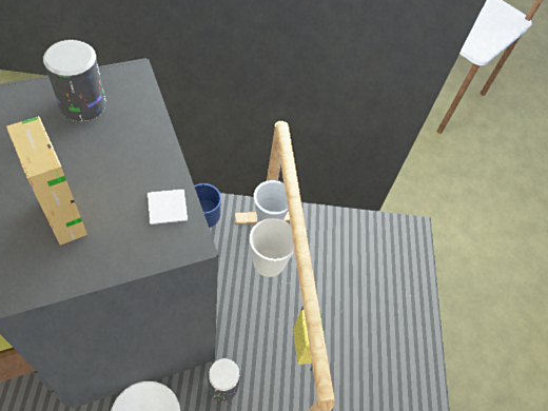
- How far off is the cup at pixel x=271, y=201 from whoever took this picture? In centimeters, please. Just the number.
= 110.3
- quick check: pixel x=442, y=138 or the tile at pixel x=167, y=207 closer to cam?
= tile at pixel x=167, y=207
- Work out whether pixel x=125, y=375 or the box at pixel x=46, y=179 is the more distant one.
= pixel x=125, y=375
- Distance of pixel x=223, y=361 from the lens? In centimeters, please. Just the number.
= 112.2
- What's the distance to pixel x=102, y=286 from the camera position? In centimeters, please. Just the number.
= 74.3
- Please determine whether pixel x=176, y=372 is closer to the camera than pixel x=65, y=106.
= no
- How far away from the viewer does pixel x=281, y=384 sit? In centimeters, please. Just the number.
= 120.8
